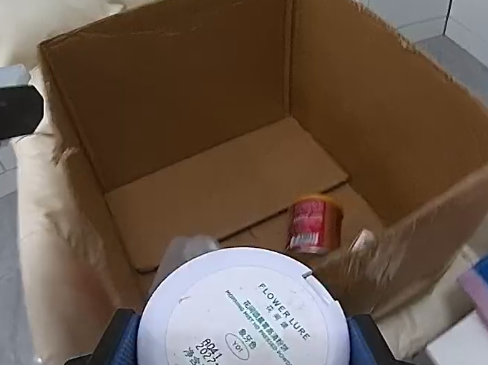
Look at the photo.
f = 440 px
estimated width of the red can located at (x=314, y=220): 4.9cm.
spatial distance the red can located at (x=314, y=220) to the box located at (x=199, y=111): 18.8cm.
estimated depth of the red can located at (x=314, y=220): 41.3cm.
